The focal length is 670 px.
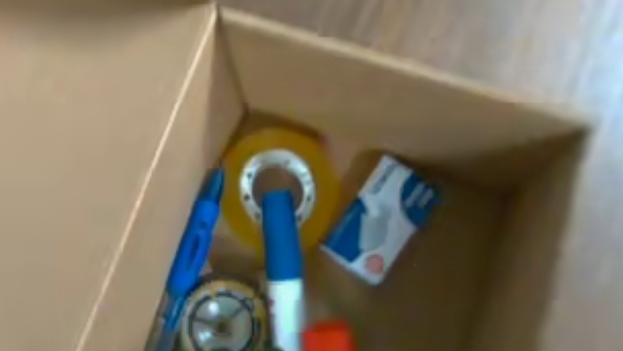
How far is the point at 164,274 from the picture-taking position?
0.914 ft

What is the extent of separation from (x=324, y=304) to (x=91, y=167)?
0.13 metres

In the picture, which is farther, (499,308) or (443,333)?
(443,333)

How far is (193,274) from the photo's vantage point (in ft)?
0.96

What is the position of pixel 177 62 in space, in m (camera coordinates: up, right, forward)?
(0.040, -0.048, 0.231)

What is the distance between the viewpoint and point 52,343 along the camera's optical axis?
21.1cm

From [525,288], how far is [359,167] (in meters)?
0.10

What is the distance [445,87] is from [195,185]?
112 mm

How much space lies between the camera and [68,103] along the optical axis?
0.24m

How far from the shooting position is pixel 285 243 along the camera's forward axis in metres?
0.28

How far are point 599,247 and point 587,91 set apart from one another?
7.5cm

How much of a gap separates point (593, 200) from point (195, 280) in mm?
186

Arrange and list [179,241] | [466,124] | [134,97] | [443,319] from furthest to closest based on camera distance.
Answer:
[443,319] > [179,241] > [466,124] > [134,97]

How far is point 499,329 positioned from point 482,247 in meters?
0.06

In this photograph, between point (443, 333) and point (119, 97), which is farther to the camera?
point (443, 333)

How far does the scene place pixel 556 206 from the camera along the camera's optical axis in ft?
0.77

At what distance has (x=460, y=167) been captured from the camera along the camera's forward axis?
11.91 inches

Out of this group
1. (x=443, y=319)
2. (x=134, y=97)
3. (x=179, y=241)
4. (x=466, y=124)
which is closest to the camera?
(x=134, y=97)

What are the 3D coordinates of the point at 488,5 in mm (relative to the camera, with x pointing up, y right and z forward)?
(87, 89, 343)

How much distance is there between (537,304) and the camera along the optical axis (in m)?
0.22

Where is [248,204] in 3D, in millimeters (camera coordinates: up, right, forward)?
(-13, -29, 303)

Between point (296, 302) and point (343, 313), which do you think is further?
point (343, 313)

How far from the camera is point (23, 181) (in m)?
0.23
